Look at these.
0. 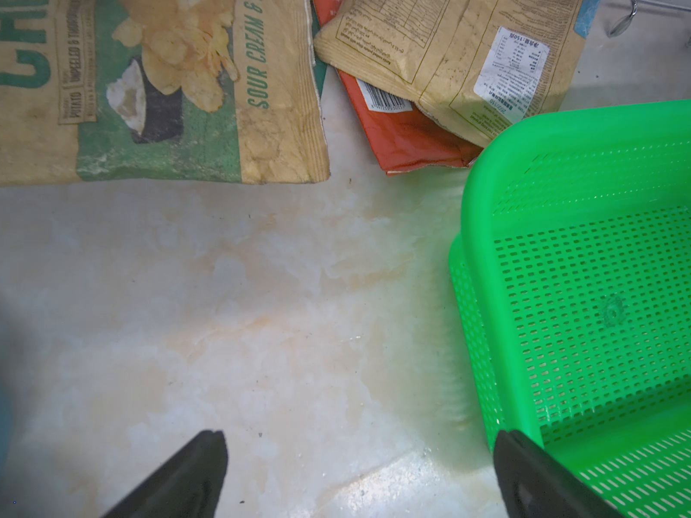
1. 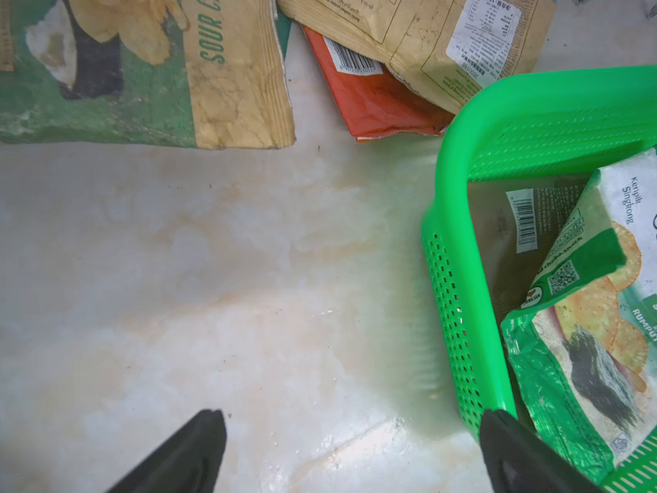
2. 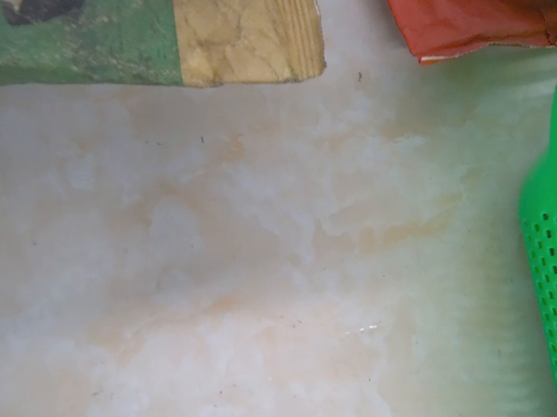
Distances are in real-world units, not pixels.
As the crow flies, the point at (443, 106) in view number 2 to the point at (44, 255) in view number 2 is 8.1 inches.
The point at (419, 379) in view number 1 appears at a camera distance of 8.4 inches.
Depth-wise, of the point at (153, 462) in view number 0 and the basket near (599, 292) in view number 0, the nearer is the point at (153, 462) in view number 0.
